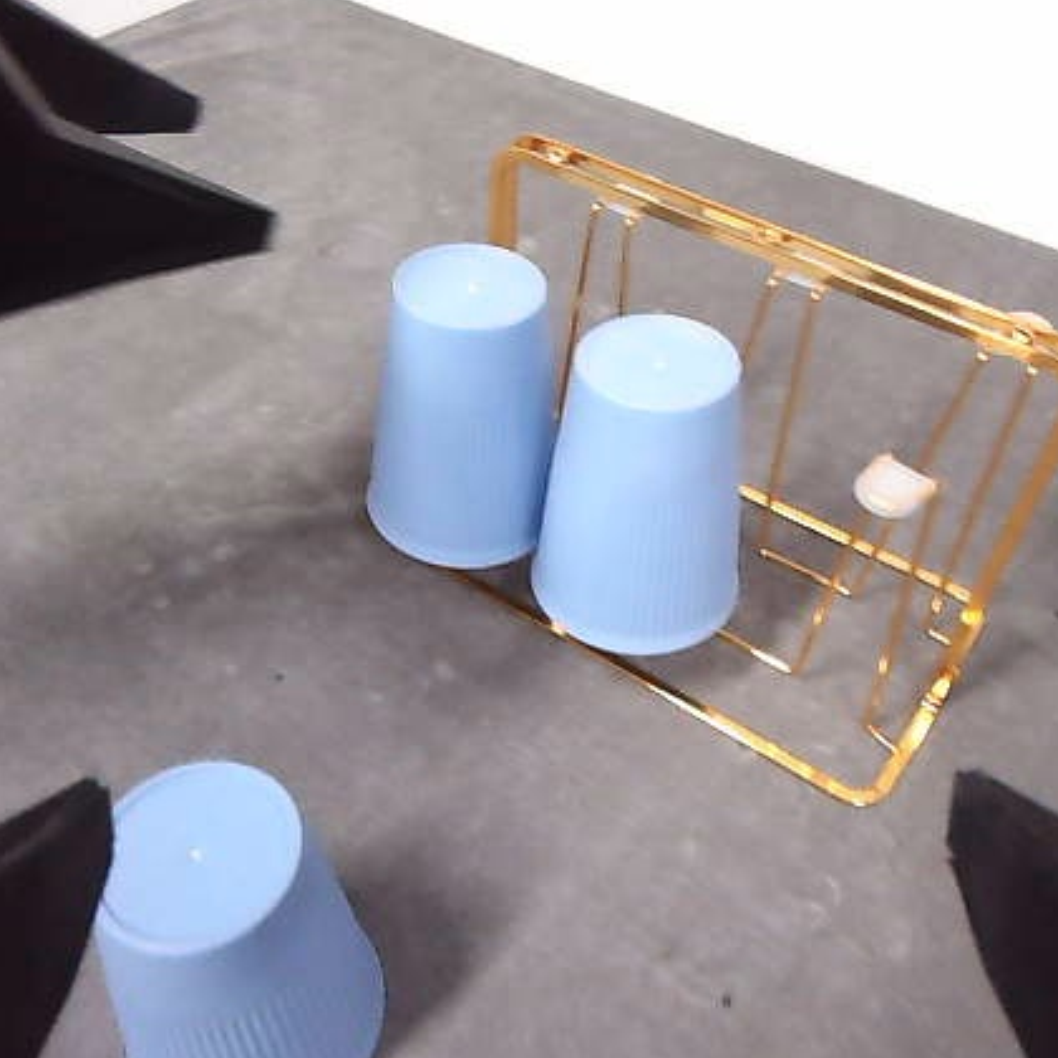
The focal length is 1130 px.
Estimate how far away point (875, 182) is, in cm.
75.9
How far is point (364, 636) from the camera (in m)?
0.488
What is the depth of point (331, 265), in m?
0.680
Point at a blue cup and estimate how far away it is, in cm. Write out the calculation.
Location: (467, 386)
Opposite edges: (448, 564), (487, 244)
Apparent size = sqrt((487 - 448)^2 + (564 - 244)^2) = 322 px
Actual size: about 12.6 cm
Distance from the camera = focal length * actual size / apparent size = 1130 * 12.6 / 322 = 44.2 cm
